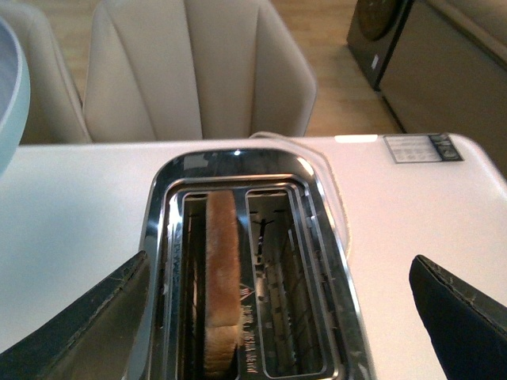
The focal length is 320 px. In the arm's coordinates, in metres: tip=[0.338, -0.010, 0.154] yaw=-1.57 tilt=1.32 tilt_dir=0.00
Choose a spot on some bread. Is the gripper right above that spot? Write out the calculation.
Bread: pixel (223, 318)
Spot straight below the gripper: (261, 375)
Error right in the picture: about -0.023 m
Error up in the picture: about 0.020 m
Picture right, in the arm's axes = (cos(yaw), sin(yaw)) = (cos(-1.57), sin(-1.57)) = (0.001, -1.000)
Picture up, in the arm's axes = (-sin(yaw), cos(yaw)) = (1.000, 0.001)
Move = error right * picture right + error up * picture up = -0.023 * (0.001, -1.000) + 0.020 * (1.000, 0.001) = (0.020, 0.023) m
Goal = tip + move = (0.338, -0.010) + (0.020, 0.023) = (0.358, 0.013) m
Distance to move = sqrt(0.020^2 + 0.023^2) = 0.030 m
Lined up (within 0.02 m)? 0.030 >= 0.02, so no
